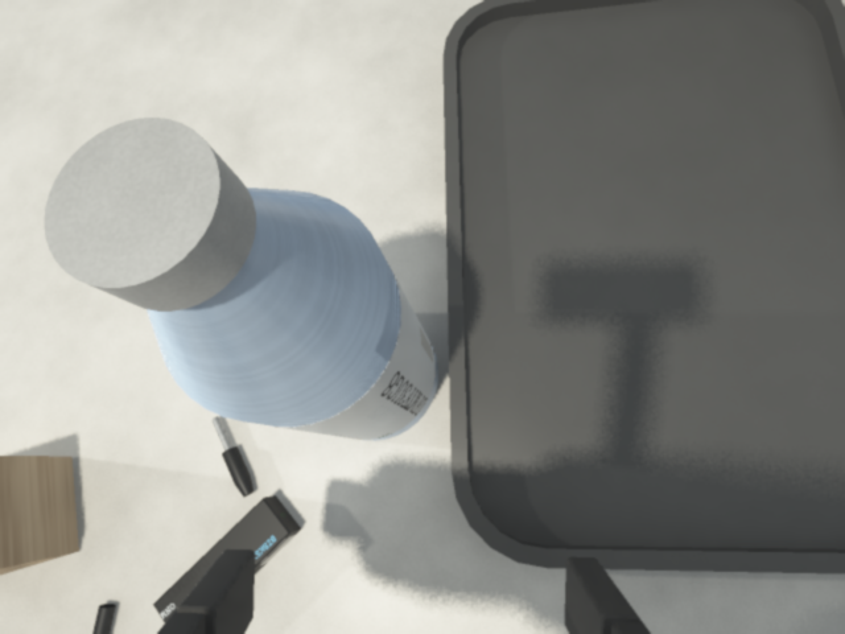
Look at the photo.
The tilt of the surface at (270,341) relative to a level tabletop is 62°.
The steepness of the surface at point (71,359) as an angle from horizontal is 0°.
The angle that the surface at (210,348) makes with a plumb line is 28°.
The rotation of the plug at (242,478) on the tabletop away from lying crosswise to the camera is 60°.
